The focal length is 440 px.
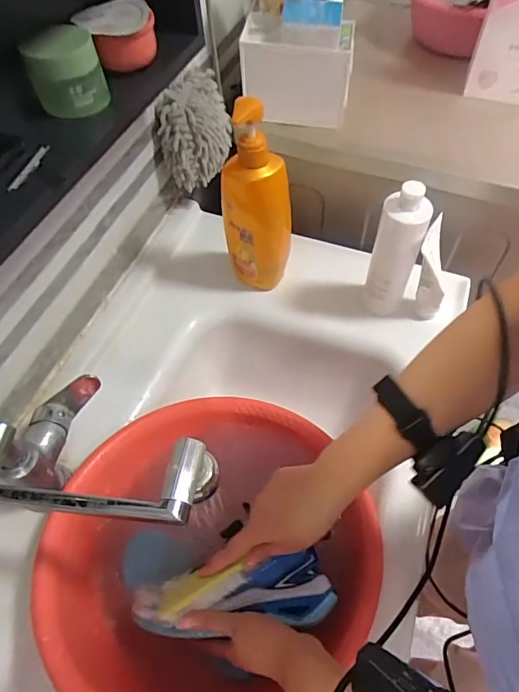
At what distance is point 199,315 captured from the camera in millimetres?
668

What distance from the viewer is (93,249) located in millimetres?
598

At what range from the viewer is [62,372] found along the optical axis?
0.577m

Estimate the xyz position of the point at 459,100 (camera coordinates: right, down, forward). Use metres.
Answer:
(0.346, -0.420, 0.762)

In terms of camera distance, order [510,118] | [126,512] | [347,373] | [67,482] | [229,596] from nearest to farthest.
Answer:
[126,512] < [229,596] < [67,482] < [347,373] < [510,118]

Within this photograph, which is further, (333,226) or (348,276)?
(333,226)

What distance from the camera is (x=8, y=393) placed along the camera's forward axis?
53.2 centimetres

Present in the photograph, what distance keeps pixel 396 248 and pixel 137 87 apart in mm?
341

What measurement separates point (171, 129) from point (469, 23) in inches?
21.96

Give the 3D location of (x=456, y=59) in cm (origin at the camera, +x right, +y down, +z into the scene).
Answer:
(36.1, -51.9, 81.2)

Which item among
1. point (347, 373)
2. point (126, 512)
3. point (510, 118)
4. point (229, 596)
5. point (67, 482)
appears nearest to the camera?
point (126, 512)

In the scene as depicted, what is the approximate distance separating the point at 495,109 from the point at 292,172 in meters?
0.361

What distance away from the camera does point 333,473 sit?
0.380 metres

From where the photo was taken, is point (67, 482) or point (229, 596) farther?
point (67, 482)

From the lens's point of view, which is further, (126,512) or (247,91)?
(247,91)

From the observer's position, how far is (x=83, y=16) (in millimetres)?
458

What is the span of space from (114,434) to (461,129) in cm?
72.4

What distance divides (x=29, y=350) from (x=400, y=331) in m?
0.499

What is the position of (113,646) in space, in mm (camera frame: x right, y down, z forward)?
(-148, 305, 436)

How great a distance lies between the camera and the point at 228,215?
0.598 metres

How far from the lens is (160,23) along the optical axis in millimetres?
505

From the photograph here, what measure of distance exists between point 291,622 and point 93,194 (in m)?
0.533

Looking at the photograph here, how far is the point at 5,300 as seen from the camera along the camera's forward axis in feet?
1.598
